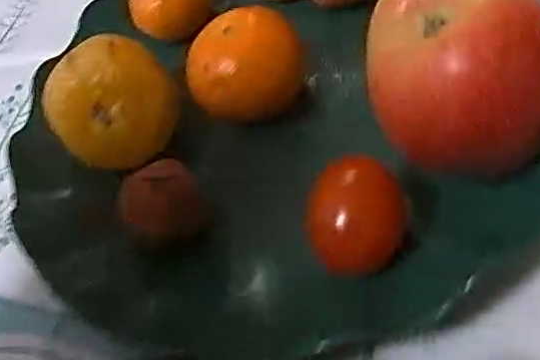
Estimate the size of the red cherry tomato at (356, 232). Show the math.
Physical size ≈ 3.6 cm
Edge pixels: (356, 155), (356, 277)
Size in pixels = 277 - 155 = 122 px
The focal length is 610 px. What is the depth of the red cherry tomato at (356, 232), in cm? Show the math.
Depth = focal length * physical size / size in pixels = 610 * 3.6 / 122 = 18.0 cm
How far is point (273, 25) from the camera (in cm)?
21.4
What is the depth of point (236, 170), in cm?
23.1
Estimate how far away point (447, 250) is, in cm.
17.4
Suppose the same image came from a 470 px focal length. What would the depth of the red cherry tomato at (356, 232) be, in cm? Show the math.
Depth = focal length * physical size / size in pixels = 470 * 3.6 / 122 = 13.9 cm
